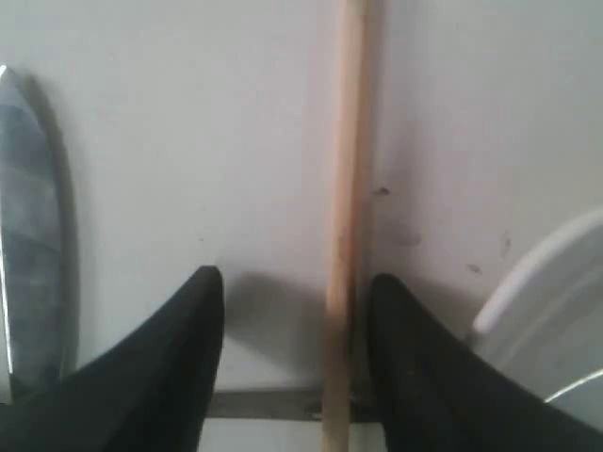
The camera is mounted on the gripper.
the wooden chopstick located at (x=345, y=188) offset from the gripper tips along pointing direction = 11 mm
the steel knife located at (x=29, y=236) offset from the gripper tips along pointing direction = 12 mm
TCP delta to the large white plate located at (x=552, y=278) = right: 63 mm, then up: 15 mm, then back: 0 mm
